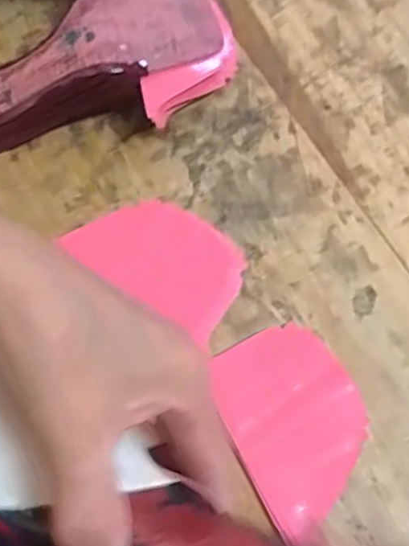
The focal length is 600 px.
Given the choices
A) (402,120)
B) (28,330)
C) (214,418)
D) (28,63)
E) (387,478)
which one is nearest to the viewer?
(28,330)

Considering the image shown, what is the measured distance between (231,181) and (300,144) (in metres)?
0.064

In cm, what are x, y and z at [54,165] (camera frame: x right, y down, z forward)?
(-11.4, -8.1, 45.1)

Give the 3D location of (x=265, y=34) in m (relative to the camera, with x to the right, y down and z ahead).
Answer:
(0.049, -0.194, 0.505)

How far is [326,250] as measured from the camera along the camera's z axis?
439 millimetres

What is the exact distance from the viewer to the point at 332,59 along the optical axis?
497 millimetres

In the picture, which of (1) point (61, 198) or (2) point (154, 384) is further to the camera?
(1) point (61, 198)

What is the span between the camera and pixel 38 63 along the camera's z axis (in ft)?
1.384

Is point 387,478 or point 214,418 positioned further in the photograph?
point 387,478

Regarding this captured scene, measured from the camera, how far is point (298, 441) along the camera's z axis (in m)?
0.379

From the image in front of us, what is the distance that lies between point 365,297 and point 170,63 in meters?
0.217

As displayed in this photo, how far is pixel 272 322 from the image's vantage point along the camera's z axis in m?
0.417

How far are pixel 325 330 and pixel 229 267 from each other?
3.14 inches

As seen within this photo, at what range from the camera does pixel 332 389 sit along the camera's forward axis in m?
0.397

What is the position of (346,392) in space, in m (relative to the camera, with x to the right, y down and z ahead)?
(0.094, 0.080, 0.397)

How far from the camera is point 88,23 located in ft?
1.344

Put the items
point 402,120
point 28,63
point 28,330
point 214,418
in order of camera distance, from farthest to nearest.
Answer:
point 402,120, point 28,63, point 214,418, point 28,330

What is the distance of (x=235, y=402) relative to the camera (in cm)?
38.7

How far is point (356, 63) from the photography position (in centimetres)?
49.8

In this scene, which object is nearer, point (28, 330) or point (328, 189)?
point (28, 330)

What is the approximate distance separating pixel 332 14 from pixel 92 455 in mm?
447

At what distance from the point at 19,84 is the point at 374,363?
1.038ft

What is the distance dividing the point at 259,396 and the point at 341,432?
5.7 centimetres
